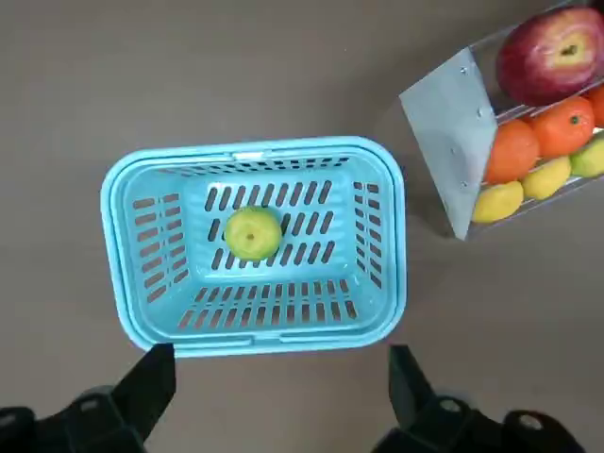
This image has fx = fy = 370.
<question>In the sentence 'the green apple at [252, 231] is ___ than the blue basket at [330, 292]', which word makes the sentence true, smaller or bigger?</question>
<answer>smaller</answer>
<question>Which would leave less of the scene visible when the robot holds it up to its camera, the green apple or the blue basket at [330, 292]?</question>
<answer>the blue basket</answer>
